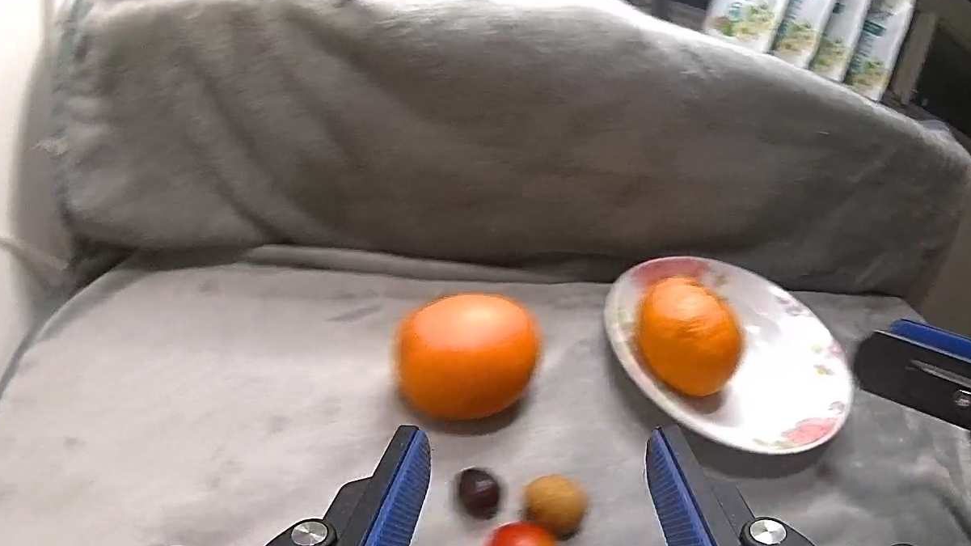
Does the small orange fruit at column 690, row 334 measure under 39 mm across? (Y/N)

N

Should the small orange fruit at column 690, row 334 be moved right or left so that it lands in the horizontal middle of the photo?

left

